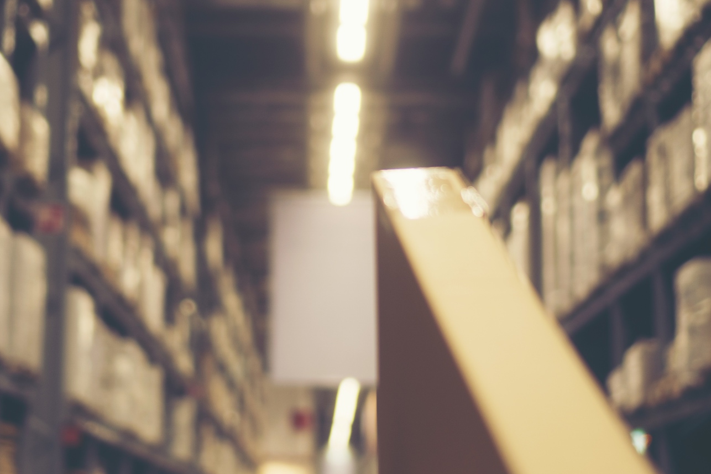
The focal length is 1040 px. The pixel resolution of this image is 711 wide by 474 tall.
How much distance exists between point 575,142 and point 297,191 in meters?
7.43

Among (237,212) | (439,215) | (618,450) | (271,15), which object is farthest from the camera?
(237,212)

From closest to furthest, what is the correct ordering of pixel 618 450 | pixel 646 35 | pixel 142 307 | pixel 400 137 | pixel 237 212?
1. pixel 618 450
2. pixel 646 35
3. pixel 142 307
4. pixel 400 137
5. pixel 237 212

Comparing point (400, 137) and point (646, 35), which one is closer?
point (646, 35)

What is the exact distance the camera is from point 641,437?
549cm

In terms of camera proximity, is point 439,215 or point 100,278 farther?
point 100,278

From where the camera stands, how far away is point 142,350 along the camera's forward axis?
7.40 m

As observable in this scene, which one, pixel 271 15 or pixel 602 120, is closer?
pixel 602 120

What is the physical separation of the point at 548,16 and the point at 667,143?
2907mm

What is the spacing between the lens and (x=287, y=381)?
9414 mm

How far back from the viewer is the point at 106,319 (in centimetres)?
689

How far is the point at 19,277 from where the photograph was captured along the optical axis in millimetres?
4273

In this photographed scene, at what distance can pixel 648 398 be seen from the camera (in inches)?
194

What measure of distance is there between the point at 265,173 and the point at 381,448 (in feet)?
38.8

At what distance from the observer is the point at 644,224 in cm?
525

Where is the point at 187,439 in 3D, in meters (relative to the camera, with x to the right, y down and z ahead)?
(-1.51, 1.82, 9.20)

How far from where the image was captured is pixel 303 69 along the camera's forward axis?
35.2ft

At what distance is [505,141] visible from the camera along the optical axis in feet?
29.6

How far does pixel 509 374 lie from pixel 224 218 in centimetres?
1271

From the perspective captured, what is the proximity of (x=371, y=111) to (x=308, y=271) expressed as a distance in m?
2.31

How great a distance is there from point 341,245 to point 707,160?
233 inches

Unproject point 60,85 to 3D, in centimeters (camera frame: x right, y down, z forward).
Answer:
(-146, -75, 513)

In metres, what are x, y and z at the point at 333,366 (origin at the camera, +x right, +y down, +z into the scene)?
(-0.20, 1.19, 9.45)
